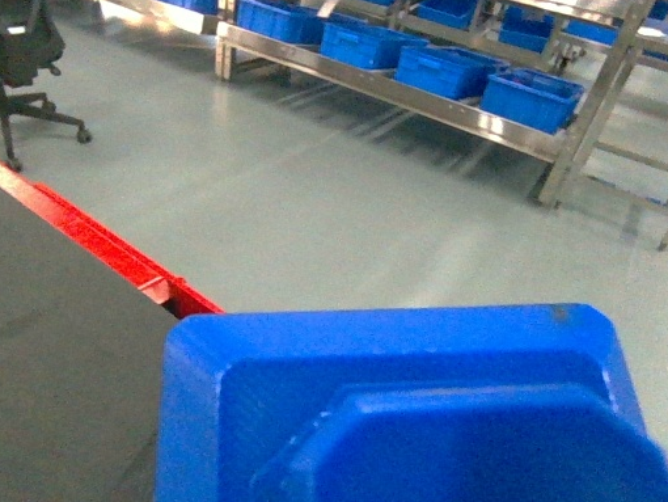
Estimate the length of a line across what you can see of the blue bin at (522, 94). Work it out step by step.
Physical size ≈ 37.3 cm
Endpoints: (488, 83), (573, 112)
Size in pixels = √((573 − 488)² + (112 − 83)²) = 90 px
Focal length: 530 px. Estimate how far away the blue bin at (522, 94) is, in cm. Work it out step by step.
Distance from the camera = focal length × physical size / size in pixels = 530 × 37.3 / 90 = 219.7 cm
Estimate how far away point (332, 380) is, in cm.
7.4
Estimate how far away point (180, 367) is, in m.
0.078
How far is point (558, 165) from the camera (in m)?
2.411
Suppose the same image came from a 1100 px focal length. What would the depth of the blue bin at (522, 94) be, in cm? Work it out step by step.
Distance from the camera = focal length × physical size / size in pixels = 1100 × 37.3 / 90 = 455.9 cm
